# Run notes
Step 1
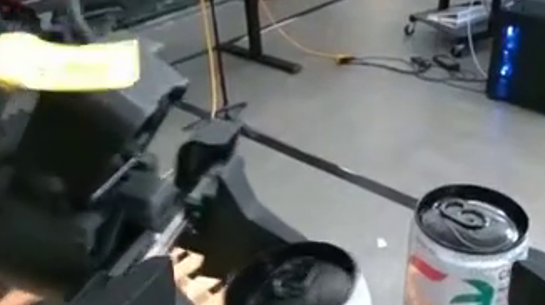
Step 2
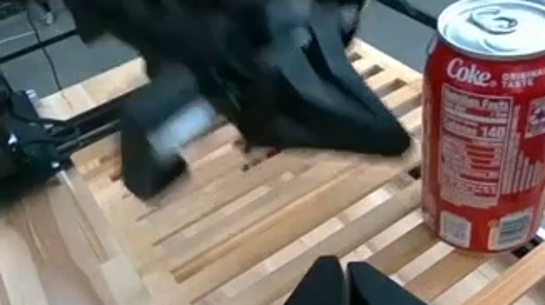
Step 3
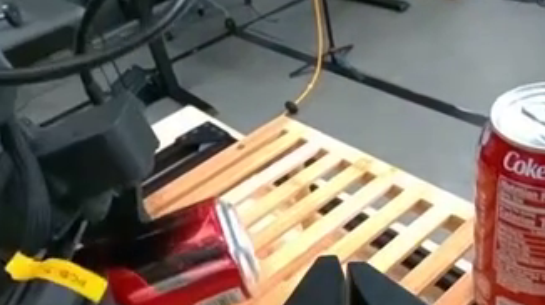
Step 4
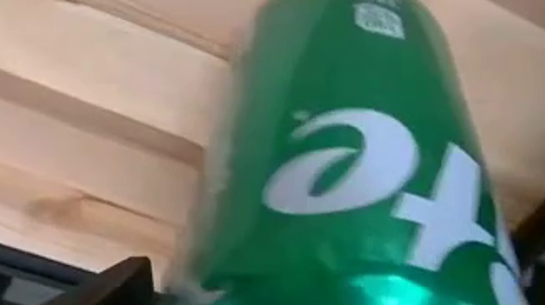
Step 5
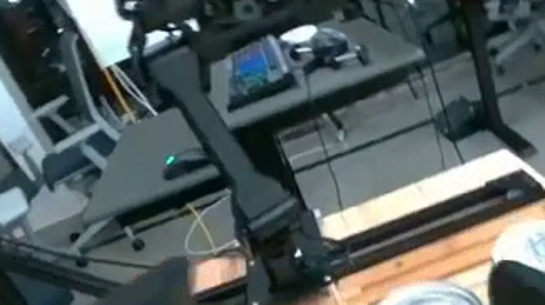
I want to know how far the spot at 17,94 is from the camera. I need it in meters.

3.55 meters.

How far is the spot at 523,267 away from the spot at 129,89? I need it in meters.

3.03 meters.

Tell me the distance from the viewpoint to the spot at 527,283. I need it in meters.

0.09 meters.

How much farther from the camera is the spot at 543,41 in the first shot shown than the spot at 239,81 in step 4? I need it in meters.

2.47 meters.

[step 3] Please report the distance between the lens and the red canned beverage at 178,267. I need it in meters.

0.31 meters.

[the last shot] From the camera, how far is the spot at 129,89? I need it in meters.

3.00 meters.

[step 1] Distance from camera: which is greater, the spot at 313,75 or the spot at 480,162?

The spot at 313,75.

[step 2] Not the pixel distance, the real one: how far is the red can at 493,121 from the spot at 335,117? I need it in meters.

0.07 meters.

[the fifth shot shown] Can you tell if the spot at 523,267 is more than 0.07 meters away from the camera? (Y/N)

Y.

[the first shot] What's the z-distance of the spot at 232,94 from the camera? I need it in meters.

3.15 meters.

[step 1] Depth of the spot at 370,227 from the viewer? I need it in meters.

2.05 meters.

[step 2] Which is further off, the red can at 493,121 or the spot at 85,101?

The spot at 85,101.

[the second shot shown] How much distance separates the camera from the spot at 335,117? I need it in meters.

0.25 meters.

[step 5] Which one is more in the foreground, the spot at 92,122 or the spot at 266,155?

The spot at 266,155.

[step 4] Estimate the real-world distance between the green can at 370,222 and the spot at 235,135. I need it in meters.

0.04 meters.

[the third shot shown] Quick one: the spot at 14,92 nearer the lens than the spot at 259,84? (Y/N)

Y.

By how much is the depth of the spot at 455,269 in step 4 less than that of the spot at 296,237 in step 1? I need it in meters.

0.17 meters.

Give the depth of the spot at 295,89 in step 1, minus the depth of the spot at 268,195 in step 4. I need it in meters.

3.07 meters.

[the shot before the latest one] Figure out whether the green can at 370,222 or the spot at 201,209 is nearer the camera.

The green can at 370,222.

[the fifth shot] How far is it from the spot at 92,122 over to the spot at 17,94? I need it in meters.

0.86 meters.

